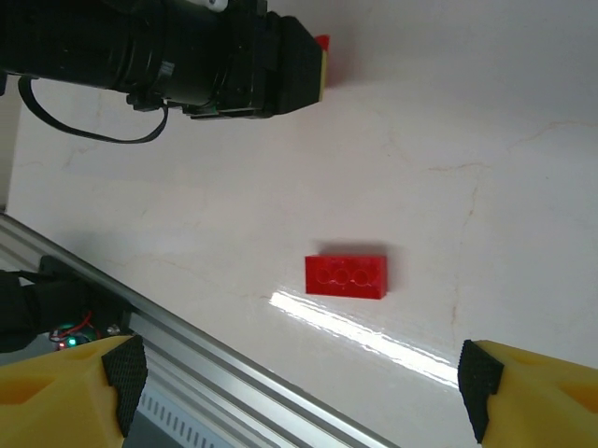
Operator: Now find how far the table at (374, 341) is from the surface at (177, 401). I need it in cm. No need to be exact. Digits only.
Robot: 25
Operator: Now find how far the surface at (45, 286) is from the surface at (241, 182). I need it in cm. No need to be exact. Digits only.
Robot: 29
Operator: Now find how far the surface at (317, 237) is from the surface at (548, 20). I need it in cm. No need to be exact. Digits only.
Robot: 23
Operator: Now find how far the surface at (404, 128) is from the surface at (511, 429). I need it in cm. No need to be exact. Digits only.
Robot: 25
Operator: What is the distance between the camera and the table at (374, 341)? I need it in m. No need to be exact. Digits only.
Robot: 0.30
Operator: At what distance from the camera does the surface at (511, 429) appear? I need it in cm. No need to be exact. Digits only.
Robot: 7
